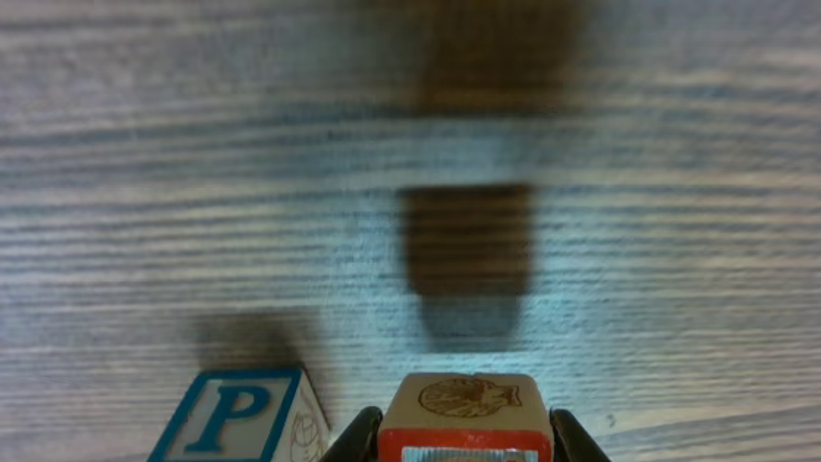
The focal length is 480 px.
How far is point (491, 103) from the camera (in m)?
0.087
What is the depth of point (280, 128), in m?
0.089
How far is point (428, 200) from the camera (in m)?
0.098
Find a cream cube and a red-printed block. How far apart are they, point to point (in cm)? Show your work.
Cream cube: at (242, 445), depth ≈ 10.8 cm
Red-printed block: at (464, 434), depth ≈ 7.7 cm
Difference across the image ≈ 5.2 cm
Depth difference = 10.8 − 7.7 = 3.1 cm
Total distance = √(difference across the image² + depth difference²) = √(5.2² + 3.1²) = 6.1 cm
